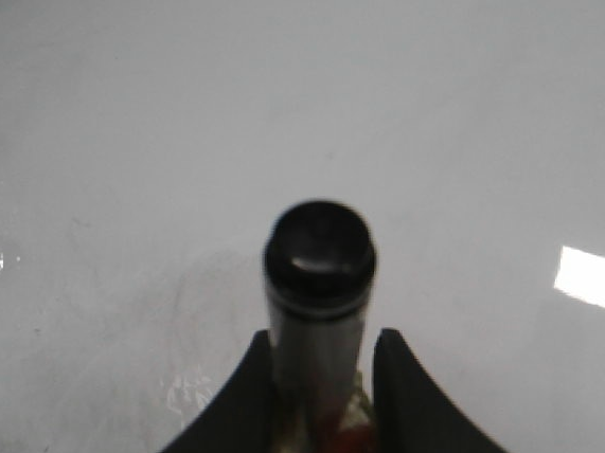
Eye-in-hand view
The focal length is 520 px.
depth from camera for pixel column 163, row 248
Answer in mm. 287 mm.
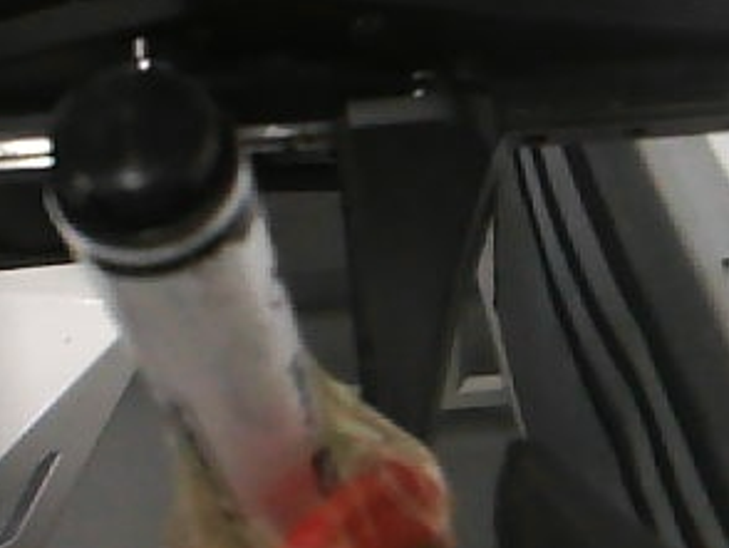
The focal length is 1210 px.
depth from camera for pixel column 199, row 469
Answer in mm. 111 mm.
